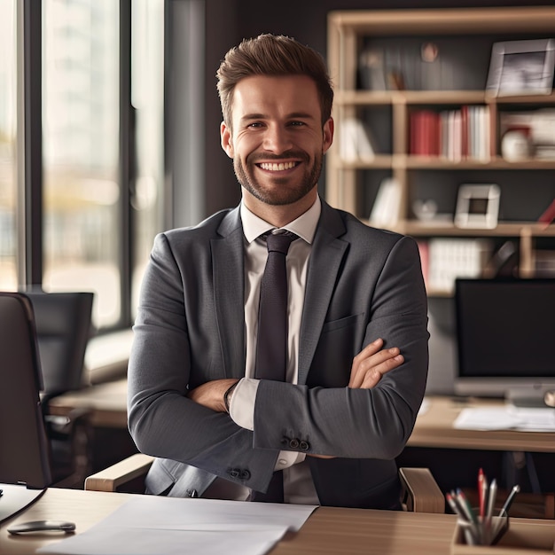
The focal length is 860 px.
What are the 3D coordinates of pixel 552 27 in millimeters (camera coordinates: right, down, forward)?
(1518, -1381, 4734)

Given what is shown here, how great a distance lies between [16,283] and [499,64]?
9.64ft

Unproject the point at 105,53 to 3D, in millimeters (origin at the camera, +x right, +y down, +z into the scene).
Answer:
(-831, -1085, 4160)

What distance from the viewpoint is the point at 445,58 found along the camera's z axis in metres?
5.00

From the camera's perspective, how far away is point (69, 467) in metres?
2.87

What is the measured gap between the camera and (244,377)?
1.87 meters

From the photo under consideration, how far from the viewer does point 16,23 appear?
317cm

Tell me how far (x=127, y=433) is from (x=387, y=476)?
6.62 ft

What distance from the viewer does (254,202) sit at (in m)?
1.97

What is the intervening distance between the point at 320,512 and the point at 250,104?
893 millimetres

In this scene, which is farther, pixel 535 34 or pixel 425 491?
pixel 535 34

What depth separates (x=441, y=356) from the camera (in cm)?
380

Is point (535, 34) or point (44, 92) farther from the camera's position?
point (535, 34)

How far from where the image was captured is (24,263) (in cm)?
325

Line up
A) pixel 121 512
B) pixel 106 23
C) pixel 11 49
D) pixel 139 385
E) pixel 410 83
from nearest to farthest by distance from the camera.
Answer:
1. pixel 121 512
2. pixel 139 385
3. pixel 11 49
4. pixel 106 23
5. pixel 410 83

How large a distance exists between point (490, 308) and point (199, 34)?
237cm

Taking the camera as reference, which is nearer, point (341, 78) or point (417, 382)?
point (417, 382)

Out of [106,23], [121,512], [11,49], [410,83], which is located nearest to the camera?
[121,512]

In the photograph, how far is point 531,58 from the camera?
15.4ft

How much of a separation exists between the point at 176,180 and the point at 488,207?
1752mm

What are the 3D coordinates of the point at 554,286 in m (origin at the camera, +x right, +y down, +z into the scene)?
(1.00, 0.03, 3.11)

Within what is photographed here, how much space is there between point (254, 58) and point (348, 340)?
2.15ft

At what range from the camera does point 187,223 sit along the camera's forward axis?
4695mm
